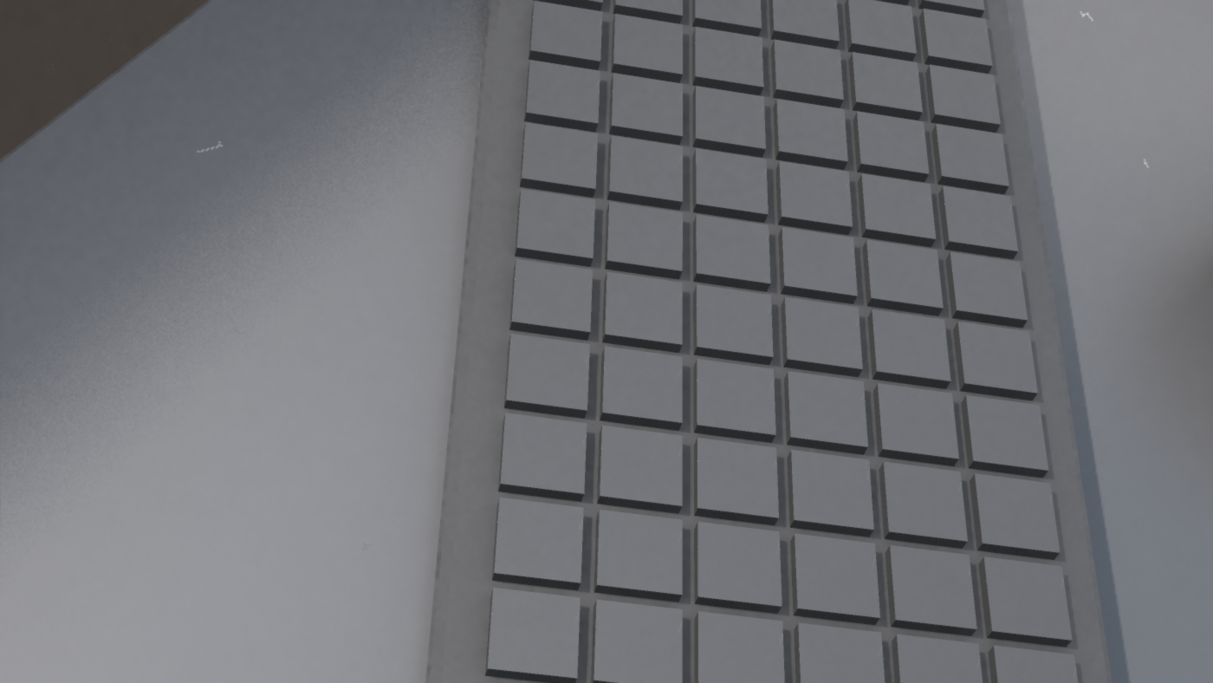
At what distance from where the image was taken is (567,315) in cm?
36.8

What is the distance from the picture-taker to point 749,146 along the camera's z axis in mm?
405

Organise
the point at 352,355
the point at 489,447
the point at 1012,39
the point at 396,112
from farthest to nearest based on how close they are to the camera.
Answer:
the point at 1012,39, the point at 396,112, the point at 352,355, the point at 489,447

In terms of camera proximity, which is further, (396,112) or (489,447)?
(396,112)

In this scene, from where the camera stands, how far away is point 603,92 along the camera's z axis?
41.0cm

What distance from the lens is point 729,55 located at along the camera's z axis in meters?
0.421

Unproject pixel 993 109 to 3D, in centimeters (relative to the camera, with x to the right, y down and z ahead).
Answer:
(9.1, -5.4, 42.7)

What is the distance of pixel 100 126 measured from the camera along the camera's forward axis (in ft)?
1.295

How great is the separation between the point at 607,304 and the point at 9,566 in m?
0.126

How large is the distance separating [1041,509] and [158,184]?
0.643 feet

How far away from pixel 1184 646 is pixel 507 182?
0.170 metres

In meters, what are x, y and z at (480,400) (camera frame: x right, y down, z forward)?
(-0.025, 0.012, 0.356)

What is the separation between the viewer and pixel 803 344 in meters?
0.375

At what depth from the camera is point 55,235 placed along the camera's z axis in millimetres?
376

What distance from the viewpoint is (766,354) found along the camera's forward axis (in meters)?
0.372

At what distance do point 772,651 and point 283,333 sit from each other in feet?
0.392

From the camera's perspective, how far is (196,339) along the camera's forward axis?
368 millimetres

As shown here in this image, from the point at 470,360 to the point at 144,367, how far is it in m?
0.065

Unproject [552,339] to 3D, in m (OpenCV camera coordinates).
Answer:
(-0.011, 0.000, 0.364)

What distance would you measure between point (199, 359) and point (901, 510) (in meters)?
0.143

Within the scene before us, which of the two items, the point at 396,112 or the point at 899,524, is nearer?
the point at 899,524

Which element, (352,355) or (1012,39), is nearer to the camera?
(352,355)

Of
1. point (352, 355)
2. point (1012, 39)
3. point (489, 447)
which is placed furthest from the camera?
point (1012, 39)
